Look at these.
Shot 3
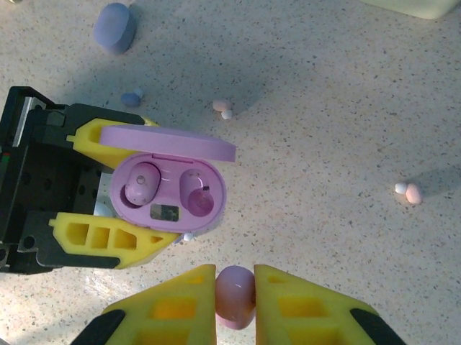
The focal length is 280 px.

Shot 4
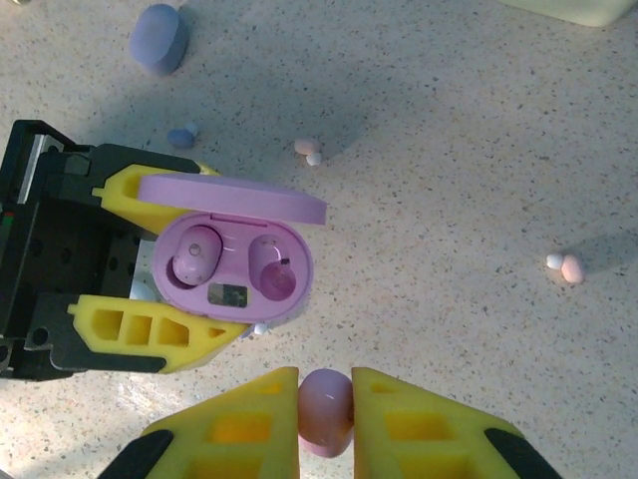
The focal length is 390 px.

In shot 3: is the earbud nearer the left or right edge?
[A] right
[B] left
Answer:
[B]
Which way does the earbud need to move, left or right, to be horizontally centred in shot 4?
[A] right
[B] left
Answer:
[A]
